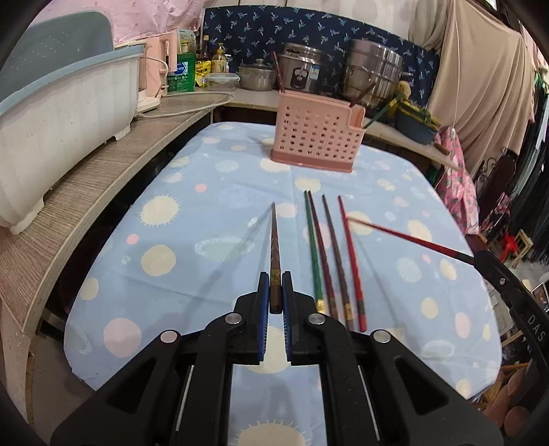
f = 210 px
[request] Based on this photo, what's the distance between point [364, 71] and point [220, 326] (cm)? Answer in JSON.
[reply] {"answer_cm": 99.0}
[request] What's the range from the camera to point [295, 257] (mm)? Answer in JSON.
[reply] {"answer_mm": 265}
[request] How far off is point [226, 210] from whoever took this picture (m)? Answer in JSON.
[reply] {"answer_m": 0.308}
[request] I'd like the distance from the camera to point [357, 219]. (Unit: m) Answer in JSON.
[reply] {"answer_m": 0.334}
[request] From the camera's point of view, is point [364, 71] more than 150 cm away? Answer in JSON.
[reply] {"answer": false}
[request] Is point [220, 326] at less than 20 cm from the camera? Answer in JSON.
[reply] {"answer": true}
